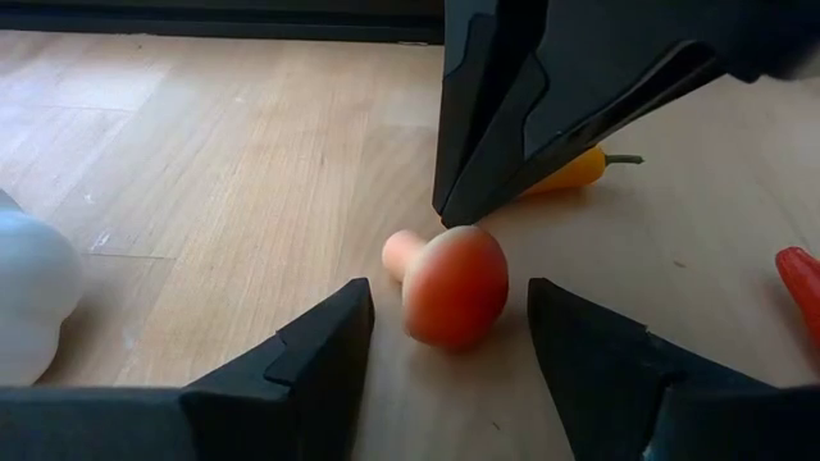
If you removed whichever of the white bulb or the orange mushroom is further left in the image, which would remain?
Options: the white bulb | the orange mushroom
the orange mushroom
Is the orange mushroom the wrong answer to 'which is more to the right in this image, the orange mushroom or the white bulb?'
Options: yes | no
no
